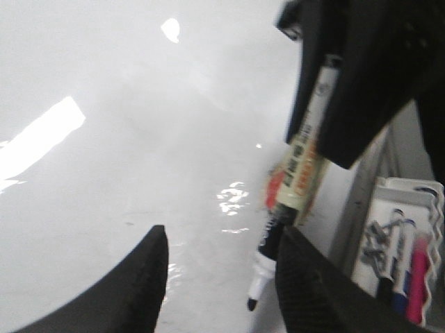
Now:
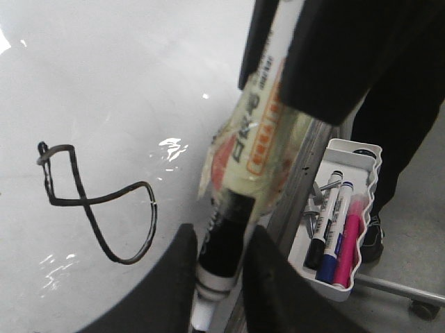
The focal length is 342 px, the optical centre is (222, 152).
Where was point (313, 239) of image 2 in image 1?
[380, 278]
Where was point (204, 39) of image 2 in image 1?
[257, 102]
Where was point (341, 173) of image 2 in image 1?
[401, 211]
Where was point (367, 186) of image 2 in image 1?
[429, 222]
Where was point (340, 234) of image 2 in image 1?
[407, 271]
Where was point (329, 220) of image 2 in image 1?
[394, 258]
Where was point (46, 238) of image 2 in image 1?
hidden
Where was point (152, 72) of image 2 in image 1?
[218, 133]
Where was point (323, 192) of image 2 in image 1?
[385, 230]
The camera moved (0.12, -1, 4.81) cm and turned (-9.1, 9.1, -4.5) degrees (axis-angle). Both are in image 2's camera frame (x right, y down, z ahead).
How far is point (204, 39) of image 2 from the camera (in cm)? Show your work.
Match in image 1: (257, 102)
Lens distortion: small
With the camera's turn undone = (257, 102) rotated by (9.1, -9.1, 4.5) degrees = (209, 46)
Disparity in y = 46 - 39 = 7 px, too small to triangulate
Depth by eye ≈ 26.1 cm
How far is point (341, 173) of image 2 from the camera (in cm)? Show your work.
Match in image 1: (401, 211)
Lens distortion: small
With the camera's turn undone = (401, 211) rotated by (9.1, -9.1, 4.5) degrees = (332, 165)
Disparity in x = 332 - 341 = -9 px, too small to triangulate
Depth by eye ≈ 47.2 cm
